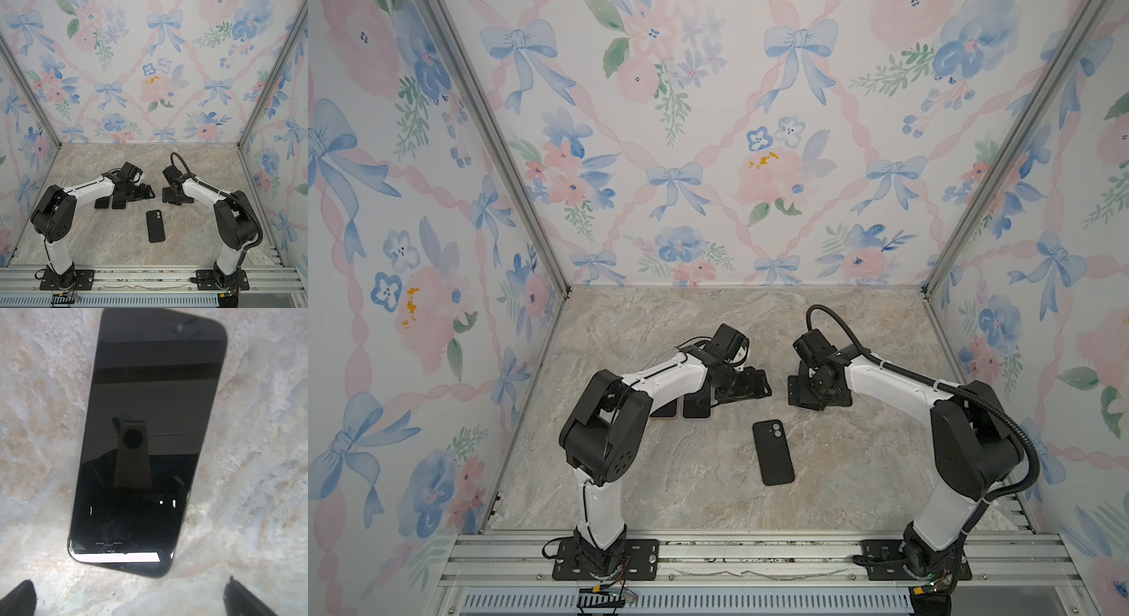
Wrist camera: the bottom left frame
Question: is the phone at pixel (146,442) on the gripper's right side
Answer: Yes

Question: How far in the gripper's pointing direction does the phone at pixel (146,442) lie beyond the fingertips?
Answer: 0.050 metres

